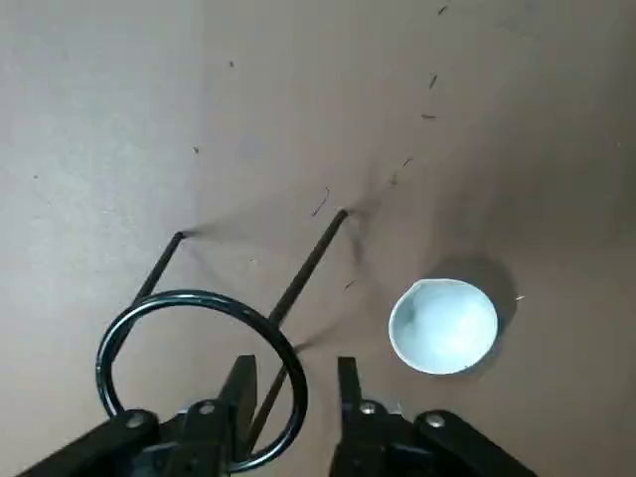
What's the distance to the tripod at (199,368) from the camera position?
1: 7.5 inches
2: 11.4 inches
2
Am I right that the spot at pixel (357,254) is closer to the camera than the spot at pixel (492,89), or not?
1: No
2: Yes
1
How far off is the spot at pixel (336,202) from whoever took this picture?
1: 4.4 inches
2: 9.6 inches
2
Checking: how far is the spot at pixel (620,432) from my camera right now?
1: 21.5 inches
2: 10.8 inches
2
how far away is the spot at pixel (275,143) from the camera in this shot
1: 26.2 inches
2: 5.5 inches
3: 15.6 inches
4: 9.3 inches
4
